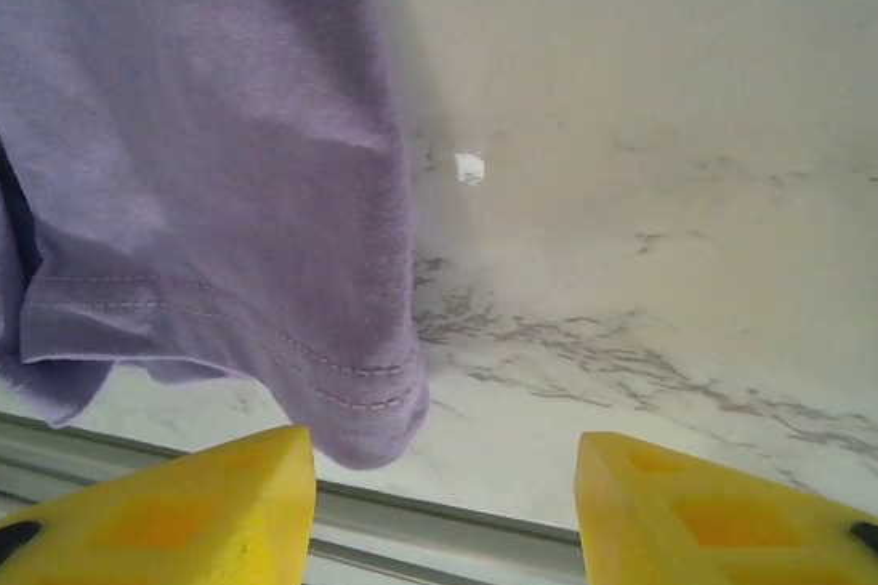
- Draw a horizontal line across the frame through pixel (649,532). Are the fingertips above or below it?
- above
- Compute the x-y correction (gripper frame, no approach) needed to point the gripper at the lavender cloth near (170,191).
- 5.8cm left / 2.2cm up
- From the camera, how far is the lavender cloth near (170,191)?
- roughly 13.1cm
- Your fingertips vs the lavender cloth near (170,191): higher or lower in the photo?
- lower
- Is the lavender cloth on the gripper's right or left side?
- left
